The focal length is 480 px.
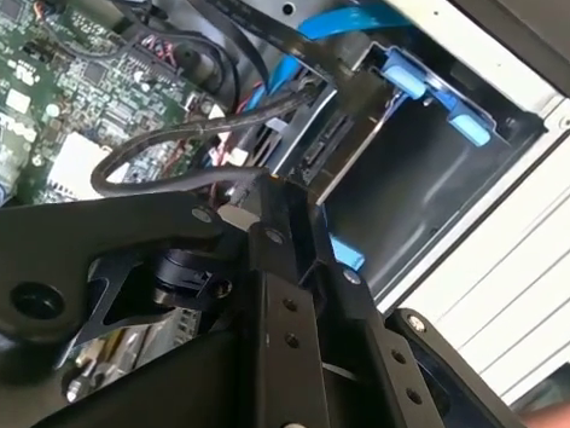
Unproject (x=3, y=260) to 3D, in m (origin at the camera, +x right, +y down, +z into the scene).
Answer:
(-0.043, 0.007, 0.071)

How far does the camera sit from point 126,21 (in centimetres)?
30.0

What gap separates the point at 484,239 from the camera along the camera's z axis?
0.385 metres

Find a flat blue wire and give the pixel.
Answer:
(354, 23)

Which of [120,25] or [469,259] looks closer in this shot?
[120,25]

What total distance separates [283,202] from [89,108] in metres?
0.225

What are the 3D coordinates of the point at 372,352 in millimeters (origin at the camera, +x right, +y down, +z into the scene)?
(17, 27, 95)

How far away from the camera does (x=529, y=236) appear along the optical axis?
0.382 metres

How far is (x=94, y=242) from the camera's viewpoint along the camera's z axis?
0.279 ft

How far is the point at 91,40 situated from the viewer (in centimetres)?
29.8

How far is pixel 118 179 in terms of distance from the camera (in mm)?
335

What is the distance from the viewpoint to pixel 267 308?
88mm

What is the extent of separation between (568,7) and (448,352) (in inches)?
4.51

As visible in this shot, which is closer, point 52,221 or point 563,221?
point 52,221

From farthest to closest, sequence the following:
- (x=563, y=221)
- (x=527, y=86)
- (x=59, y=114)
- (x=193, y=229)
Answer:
(x=563, y=221), (x=59, y=114), (x=527, y=86), (x=193, y=229)

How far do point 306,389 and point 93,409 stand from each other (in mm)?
32

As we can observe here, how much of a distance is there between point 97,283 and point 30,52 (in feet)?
0.893

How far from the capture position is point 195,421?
0.069 metres
